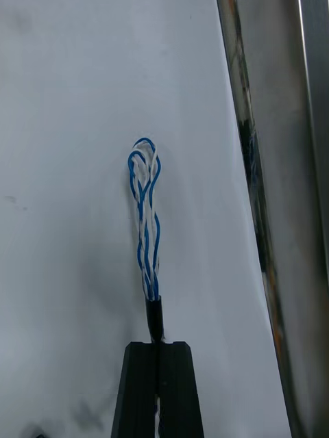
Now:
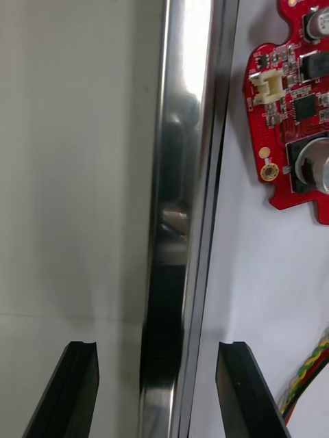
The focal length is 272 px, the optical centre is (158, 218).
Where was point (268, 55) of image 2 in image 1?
out of view
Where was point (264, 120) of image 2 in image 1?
out of view
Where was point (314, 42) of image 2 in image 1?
out of view
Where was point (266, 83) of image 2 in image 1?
out of view
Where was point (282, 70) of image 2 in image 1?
out of view
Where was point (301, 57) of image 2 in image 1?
out of view
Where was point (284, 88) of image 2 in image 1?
out of view
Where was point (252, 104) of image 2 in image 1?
out of view
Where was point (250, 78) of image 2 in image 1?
out of view
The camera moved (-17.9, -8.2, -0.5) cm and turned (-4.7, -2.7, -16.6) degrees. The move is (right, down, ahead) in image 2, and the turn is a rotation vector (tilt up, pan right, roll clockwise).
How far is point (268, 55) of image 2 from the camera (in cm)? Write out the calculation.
Same point in image 1: out of view, so can't triangulate
Depth ≈ 7.5 cm
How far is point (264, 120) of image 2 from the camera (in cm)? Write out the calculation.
Same point in image 1: out of view, so can't triangulate
Depth ≈ 8.1 cm
